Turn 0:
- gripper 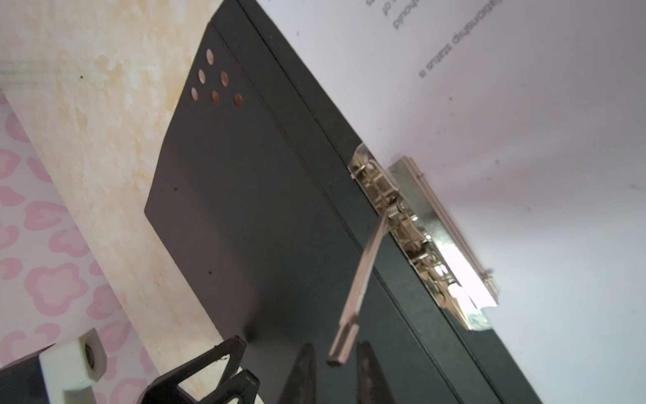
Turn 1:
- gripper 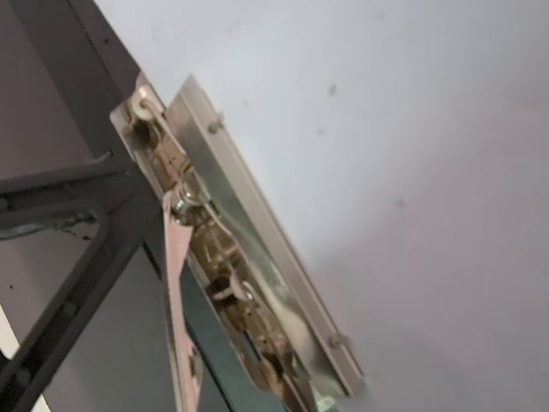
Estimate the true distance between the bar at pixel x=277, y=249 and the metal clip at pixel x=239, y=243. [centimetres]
The segment joining the bar at pixel x=277, y=249 and the metal clip at pixel x=239, y=243 has a length of 1.1 cm.
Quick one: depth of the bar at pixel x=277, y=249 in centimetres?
The bar at pixel x=277, y=249 has a depth from the camera of 8.9 cm.
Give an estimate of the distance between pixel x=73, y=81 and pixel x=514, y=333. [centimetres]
The direct distance between pixel x=73, y=81 and pixel x=514, y=333 works out to 12.0 cm.
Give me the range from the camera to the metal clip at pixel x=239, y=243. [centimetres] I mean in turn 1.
Seen from the camera, the metal clip at pixel x=239, y=243 lies at a depth of 9.6 cm.
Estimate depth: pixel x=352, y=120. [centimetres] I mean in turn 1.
The distance from the camera to pixel x=352, y=120 is 7.1 cm.
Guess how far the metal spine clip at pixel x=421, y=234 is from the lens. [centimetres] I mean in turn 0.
The metal spine clip at pixel x=421, y=234 sits 12.5 cm from the camera.
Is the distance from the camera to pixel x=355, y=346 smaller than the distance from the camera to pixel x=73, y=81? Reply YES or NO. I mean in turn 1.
YES.
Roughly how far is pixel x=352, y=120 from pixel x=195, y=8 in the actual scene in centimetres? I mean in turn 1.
From pixel x=352, y=120 to pixel x=195, y=8 it is 3.9 cm.
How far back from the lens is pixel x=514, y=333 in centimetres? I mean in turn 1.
Pixel x=514, y=333 lies at roughly 6.8 cm from the camera.
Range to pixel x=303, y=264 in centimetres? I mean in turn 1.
The distance between the lens and pixel x=303, y=264 is 8.7 cm.
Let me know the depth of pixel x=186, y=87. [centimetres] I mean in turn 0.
Looking through the camera, pixel x=186, y=87 is about 19.2 cm away.
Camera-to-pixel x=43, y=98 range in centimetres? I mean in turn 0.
In camera coordinates, pixel x=43, y=98 has a depth of 38.4 cm.
